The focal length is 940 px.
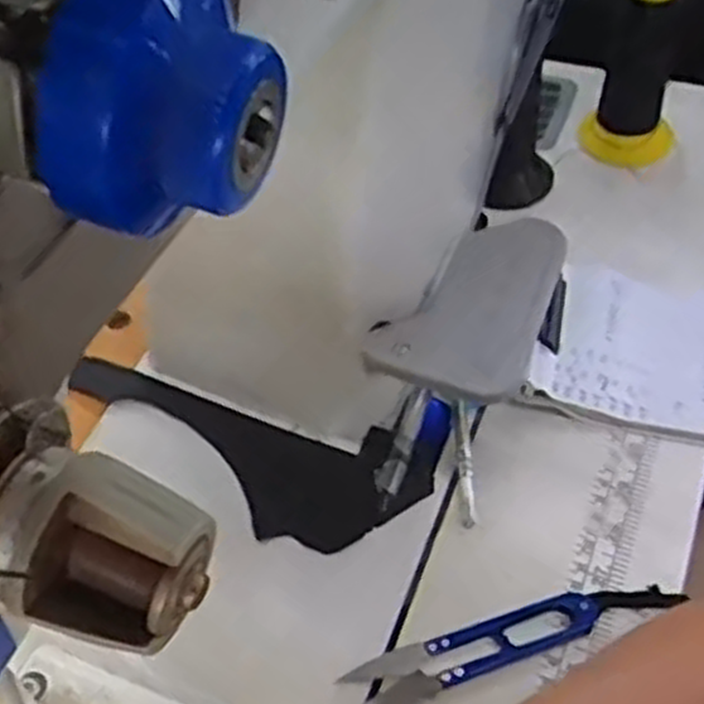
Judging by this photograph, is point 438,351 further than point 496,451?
No

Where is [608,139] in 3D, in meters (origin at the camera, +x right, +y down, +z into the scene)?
(0.183, -0.151, 0.675)

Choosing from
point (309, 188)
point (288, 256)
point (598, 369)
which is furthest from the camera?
point (598, 369)

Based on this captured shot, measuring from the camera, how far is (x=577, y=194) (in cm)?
68.9

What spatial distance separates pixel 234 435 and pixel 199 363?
0.042 m

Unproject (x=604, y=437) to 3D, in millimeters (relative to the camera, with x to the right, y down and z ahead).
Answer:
(137, 46, 507)

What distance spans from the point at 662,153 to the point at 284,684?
47.2 centimetres

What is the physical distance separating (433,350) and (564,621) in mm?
142

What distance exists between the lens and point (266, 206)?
38.2 cm

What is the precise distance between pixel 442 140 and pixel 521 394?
5.56 inches

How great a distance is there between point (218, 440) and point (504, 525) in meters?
0.154

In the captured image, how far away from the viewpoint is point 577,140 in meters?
0.690

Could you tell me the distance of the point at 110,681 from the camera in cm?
40.7

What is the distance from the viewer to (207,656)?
0.417m

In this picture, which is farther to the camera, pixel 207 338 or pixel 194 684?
pixel 207 338

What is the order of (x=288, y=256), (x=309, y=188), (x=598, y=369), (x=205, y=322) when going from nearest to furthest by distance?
1. (x=309, y=188)
2. (x=288, y=256)
3. (x=205, y=322)
4. (x=598, y=369)

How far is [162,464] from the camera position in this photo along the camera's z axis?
48.5cm

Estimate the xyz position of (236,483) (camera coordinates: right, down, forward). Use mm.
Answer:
(-59, 67, 479)

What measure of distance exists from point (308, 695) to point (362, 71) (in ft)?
0.879

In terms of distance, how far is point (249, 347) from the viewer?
0.464 metres

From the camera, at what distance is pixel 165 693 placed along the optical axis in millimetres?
410

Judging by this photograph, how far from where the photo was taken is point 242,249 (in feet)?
1.345

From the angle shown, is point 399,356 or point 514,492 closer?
point 399,356
